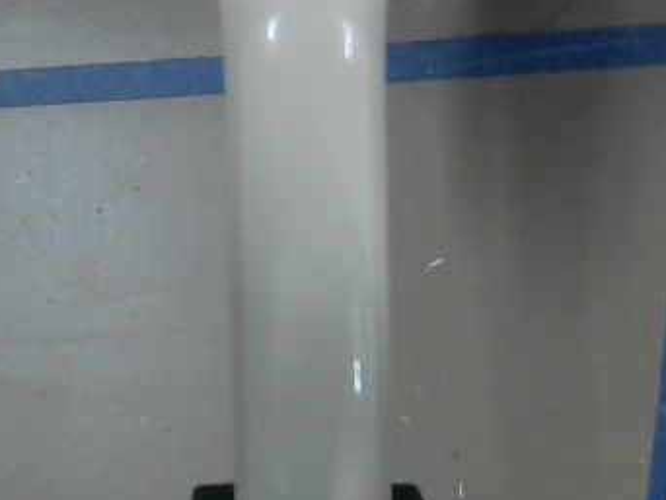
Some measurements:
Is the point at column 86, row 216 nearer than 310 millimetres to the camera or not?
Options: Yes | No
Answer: Yes
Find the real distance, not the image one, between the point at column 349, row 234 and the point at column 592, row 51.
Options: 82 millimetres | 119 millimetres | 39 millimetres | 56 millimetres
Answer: 119 millimetres
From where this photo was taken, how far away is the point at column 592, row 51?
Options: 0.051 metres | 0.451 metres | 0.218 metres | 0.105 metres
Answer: 0.218 metres
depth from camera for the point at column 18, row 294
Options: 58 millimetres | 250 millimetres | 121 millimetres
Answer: 250 millimetres
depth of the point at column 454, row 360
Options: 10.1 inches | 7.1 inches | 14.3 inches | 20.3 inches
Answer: 10.1 inches
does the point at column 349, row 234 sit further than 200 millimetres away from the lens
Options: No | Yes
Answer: No
